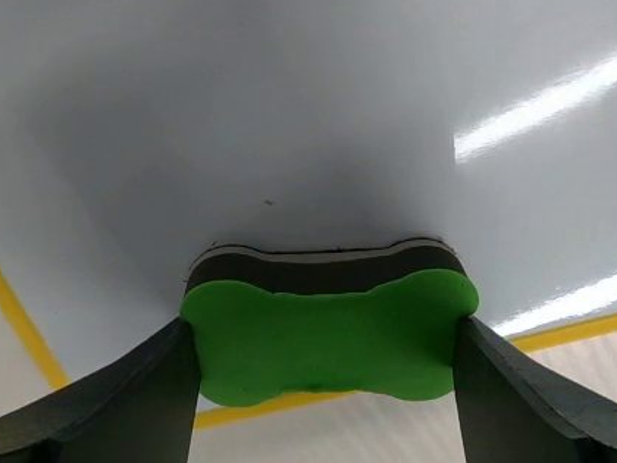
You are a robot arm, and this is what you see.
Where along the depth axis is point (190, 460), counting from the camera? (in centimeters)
around 18.1 centimeters
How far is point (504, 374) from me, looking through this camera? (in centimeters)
around 10.2 centimeters
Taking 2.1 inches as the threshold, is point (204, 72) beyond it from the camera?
yes
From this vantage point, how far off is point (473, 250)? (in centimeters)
around 14.6 centimeters
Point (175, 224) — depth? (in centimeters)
around 14.5 centimeters
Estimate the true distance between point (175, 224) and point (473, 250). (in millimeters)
around 76 millimeters
